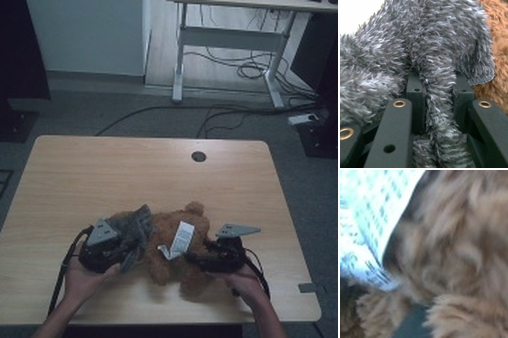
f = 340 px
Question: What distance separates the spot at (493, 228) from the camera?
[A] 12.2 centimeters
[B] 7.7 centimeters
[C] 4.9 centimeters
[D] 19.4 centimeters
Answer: [B]

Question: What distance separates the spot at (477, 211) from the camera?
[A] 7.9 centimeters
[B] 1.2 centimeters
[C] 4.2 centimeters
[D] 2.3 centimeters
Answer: [A]

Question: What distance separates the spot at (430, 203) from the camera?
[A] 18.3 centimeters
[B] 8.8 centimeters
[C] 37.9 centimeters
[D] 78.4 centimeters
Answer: [B]

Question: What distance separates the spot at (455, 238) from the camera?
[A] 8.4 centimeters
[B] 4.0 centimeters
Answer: [A]

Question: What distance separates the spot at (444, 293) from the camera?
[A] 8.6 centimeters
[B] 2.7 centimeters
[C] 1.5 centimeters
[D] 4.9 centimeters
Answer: [A]

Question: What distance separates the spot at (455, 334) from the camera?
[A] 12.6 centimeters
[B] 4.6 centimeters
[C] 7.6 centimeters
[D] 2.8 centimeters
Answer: [C]

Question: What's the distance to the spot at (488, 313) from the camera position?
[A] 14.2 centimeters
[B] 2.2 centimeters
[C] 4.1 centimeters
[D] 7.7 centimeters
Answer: [D]

